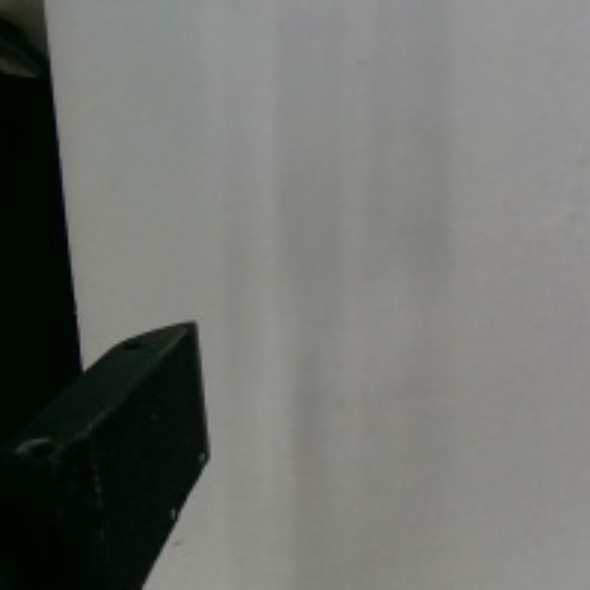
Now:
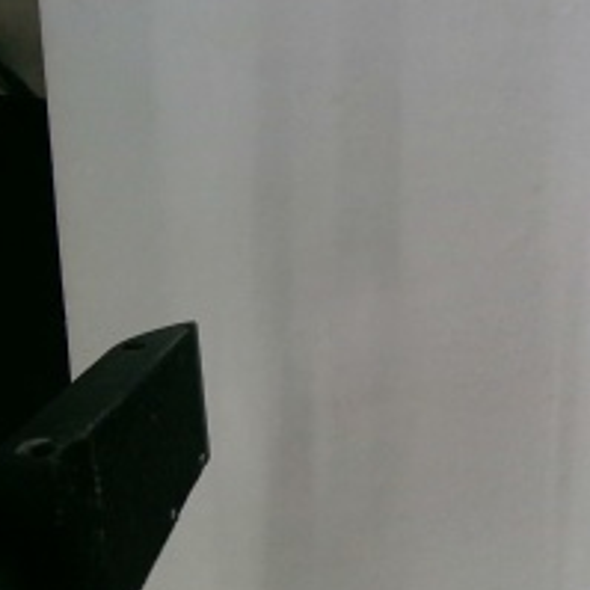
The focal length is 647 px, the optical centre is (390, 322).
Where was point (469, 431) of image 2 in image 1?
[511, 429]
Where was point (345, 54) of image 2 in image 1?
[372, 16]
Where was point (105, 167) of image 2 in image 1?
[114, 145]
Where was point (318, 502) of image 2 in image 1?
[347, 504]
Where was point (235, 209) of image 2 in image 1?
[255, 188]
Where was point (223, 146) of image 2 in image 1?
[241, 121]
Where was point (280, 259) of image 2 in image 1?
[303, 243]
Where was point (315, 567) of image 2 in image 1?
[344, 573]
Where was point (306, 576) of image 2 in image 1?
[335, 582]
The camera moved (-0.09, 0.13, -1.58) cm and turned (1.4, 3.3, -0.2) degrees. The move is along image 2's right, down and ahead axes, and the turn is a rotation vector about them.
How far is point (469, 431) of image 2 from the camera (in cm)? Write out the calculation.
Same point in image 1: (511, 429)
Lens distortion: small
Without the rotation = (511, 429) rotated by (-1.4, -3.3, 0.2) degrees = (473, 445)
Parallax in y = 445 - 431 = 14 px
Pixels from centre = 445 - 322 = 123 px
Depth = (focal length * move down - pixels from centre * move ahead) / parallax = (647 * 0.13 - 123 * (-1.58)) / 14 = (84.11 - (-194.34)) / 14 = 278.45 / 14 = 19.9 cm
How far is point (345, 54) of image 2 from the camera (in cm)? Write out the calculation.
Same point in image 1: (372, 16)
Lens distortion: small
Without the rotation = (372, 16) rotated by (-1.4, -3.3, 0.2) degrees = (336, 34)
Parallax in y = 34 - 54 = -20 px
Pixels from centre = 34 - 322 = -288 px
Depth = (focal length * move down - pixels from centre * move ahead) / parallax = (647 * 0.13 - (-288) * (-1.58)) / (-20) = (84.11 - 455.04) / (-20) = -370.93 / (-20) = 18.5 cm
